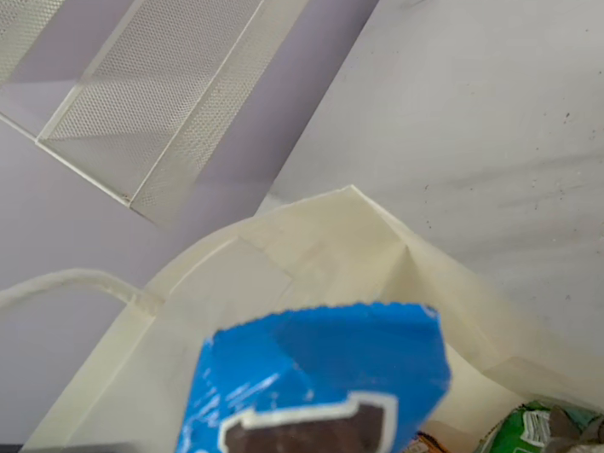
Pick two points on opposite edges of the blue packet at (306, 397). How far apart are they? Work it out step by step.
True span ≈ 4.1 cm
Opposite edges: (180, 430), (447, 362)
Span in pixels = √((447 - 180)² + (430 - 362)²) = 276 px
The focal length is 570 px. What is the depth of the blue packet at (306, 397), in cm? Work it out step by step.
Depth = focal length · true span / span in pixels = 570 · 4.1 / 276 = 8.5 cm
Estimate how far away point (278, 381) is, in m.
0.082
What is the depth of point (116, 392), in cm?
16.8
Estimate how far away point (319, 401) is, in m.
0.080
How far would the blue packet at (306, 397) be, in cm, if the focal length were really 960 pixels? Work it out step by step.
Depth = focal length · true span / span in pixels = 960 · 4.1 / 276 = 14.3 cm
